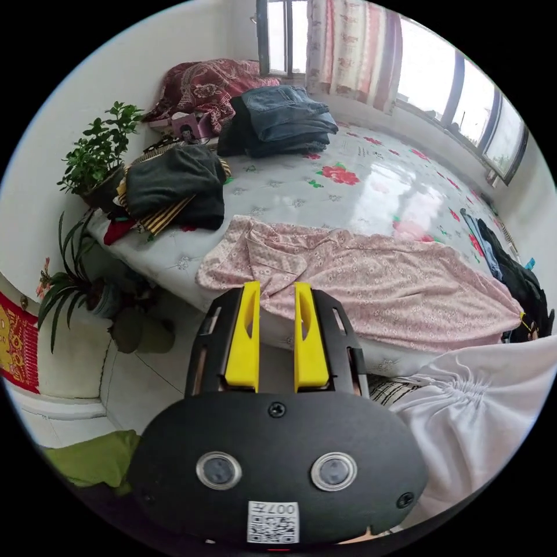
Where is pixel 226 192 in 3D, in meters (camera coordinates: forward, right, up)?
(0.442, -0.167, 0.282)

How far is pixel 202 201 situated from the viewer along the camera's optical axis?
380mm

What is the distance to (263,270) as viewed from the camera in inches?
12.35

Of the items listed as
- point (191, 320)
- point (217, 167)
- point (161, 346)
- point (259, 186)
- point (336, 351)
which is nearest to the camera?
point (336, 351)

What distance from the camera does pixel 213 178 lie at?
1.178 ft

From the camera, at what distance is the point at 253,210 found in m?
0.41

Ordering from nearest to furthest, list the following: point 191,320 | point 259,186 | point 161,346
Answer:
point 259,186 → point 161,346 → point 191,320

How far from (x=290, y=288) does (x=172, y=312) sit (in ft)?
4.06

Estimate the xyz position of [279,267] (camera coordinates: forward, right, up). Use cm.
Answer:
(32.2, -0.2, 3.2)

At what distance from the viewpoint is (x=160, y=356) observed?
988 mm

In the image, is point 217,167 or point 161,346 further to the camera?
point 161,346

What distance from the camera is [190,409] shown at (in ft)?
0.14

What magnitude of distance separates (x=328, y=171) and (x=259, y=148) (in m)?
0.28

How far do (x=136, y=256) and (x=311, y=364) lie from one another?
522 millimetres

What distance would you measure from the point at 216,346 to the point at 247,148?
720 millimetres

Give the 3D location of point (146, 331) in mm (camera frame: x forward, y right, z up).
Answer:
(724, -771, -270)

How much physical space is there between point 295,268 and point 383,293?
192 mm

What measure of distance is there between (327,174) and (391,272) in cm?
41.8

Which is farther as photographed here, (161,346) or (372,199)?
(161,346)

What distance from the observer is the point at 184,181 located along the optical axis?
0.32m

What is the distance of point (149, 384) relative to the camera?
89.0cm

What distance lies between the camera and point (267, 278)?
11.93 inches

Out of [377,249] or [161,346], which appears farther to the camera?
[161,346]
